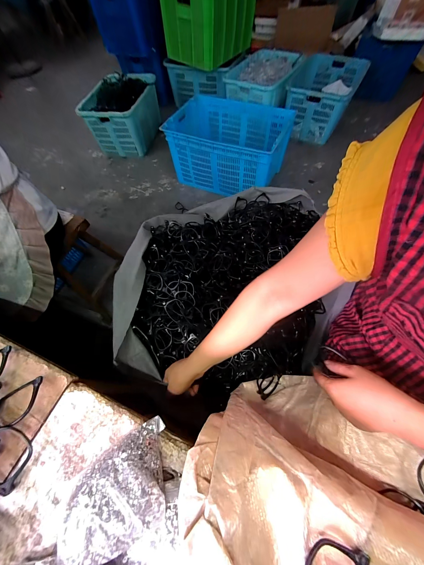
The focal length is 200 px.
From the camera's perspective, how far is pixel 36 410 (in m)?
0.263

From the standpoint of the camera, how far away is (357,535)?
0.193 m

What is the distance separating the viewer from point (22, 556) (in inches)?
7.98

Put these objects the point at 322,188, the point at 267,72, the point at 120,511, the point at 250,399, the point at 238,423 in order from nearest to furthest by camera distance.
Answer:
the point at 120,511 → the point at 238,423 → the point at 250,399 → the point at 322,188 → the point at 267,72

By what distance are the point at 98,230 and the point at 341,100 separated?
1934mm

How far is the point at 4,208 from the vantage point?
1.829 feet

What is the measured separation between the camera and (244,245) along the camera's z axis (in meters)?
0.696

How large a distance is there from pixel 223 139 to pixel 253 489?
202.6 centimetres

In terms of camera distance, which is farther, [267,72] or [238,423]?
[267,72]

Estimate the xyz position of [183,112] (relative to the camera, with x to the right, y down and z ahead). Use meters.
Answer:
(-0.215, -1.295, 1.557)

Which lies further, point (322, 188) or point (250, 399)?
point (322, 188)

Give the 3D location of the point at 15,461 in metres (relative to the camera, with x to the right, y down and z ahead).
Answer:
(-0.230, 0.210, 0.239)

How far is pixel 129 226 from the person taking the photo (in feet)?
5.060

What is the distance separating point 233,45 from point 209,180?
54.11 inches

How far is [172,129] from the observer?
1.349m

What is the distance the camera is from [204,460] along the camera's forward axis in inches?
8.28

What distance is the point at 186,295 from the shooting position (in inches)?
22.86

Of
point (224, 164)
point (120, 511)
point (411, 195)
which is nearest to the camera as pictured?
point (411, 195)

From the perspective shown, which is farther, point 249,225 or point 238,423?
point 249,225

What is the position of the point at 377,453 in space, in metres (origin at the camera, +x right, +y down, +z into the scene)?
(0.251, 0.259, 0.310)

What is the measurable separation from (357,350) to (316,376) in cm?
9.2

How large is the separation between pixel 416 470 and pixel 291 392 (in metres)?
0.208

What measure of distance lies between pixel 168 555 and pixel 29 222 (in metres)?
0.775
